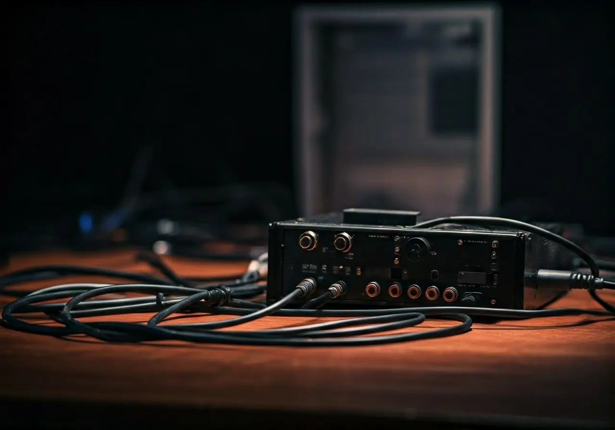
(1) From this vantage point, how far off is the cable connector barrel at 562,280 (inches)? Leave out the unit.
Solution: 29.8
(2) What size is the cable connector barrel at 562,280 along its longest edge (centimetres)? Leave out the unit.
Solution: 5.2
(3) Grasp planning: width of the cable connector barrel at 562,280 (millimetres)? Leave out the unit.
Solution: 12
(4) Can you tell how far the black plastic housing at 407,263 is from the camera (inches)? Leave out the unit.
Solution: 29.8
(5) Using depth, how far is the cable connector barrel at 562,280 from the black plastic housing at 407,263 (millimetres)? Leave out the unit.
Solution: 106
